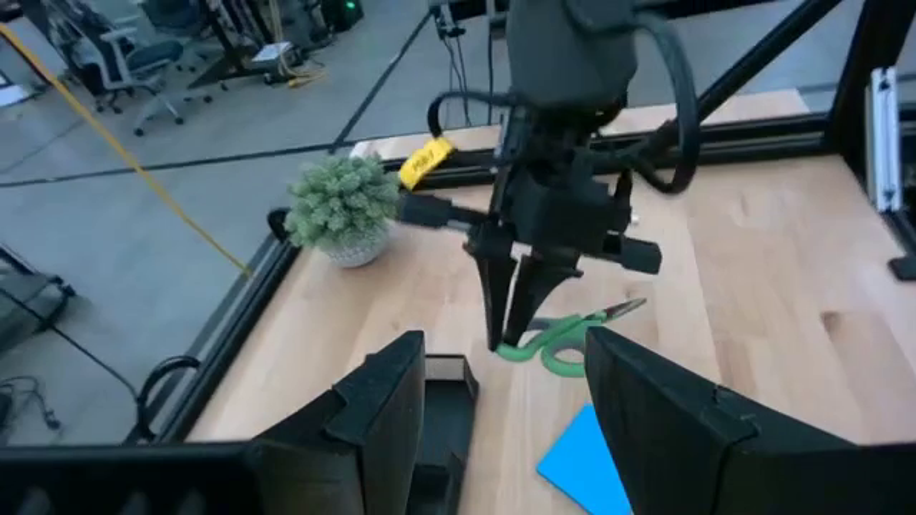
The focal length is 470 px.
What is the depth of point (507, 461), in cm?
40.0
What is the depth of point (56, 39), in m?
4.17
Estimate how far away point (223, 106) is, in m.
4.09
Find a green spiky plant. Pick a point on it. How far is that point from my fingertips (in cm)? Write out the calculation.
Where the fingertips would meet: pixel (504, 343), depth ~ 11.0 cm
Green spiky plant: pixel (345, 190), depth ~ 56.1 cm
Ahead = object depth - fingertip depth = 56.1 - 11.0 = 45.1 cm
Right of the fingertips ~ -15.1 cm
Down from the fingertips ~ -10.5 cm
Straight-line distance = sqrt(ahead**2 + right**2 + down**2) = sqrt(45.1**2 + (-15.1)**2 + (-10.5)**2) = 48.7 cm
